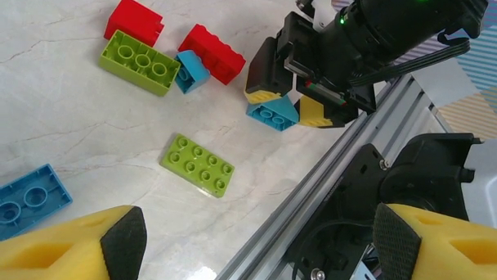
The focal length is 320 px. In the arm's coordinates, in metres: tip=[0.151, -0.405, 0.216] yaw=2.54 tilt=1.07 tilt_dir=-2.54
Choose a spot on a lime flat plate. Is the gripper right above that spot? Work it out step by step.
Lime flat plate: at (196, 164)
Going straight down, the gripper lands at: (115, 255)
Gap right in the image: about 0.053 m
Gap up in the image: about 0.075 m
Image right, in the arm's axes = (cos(yaw), sin(yaw)) = (cos(2.54), sin(2.54)) = (-0.824, 0.566)
Image up, in the arm's axes = (-sin(yaw), cos(yaw)) = (-0.566, -0.824)
Move = gap right * image right + gap up * image up = 0.053 * (-0.824, 0.566) + 0.075 * (-0.566, -0.824) = (-0.086, -0.032) m
Target = tip + move = (0.151, -0.405) + (-0.086, -0.032) = (0.065, -0.437) m
Length of the move = sqrt((-0.086)^2 + (-0.032)^2) = 0.092 m
Lined up (within 0.02 m)? 0.092 >= 0.02, so no
